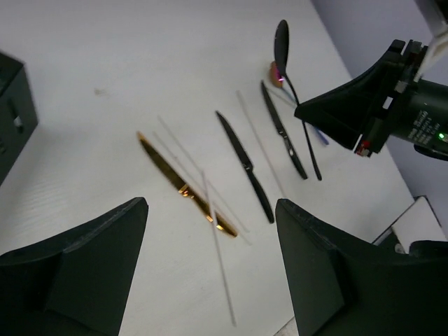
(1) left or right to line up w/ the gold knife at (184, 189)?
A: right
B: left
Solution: B
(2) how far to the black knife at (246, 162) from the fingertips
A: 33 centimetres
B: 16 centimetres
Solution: A
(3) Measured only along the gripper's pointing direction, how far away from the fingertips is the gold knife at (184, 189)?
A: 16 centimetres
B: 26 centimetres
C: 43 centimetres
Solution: A
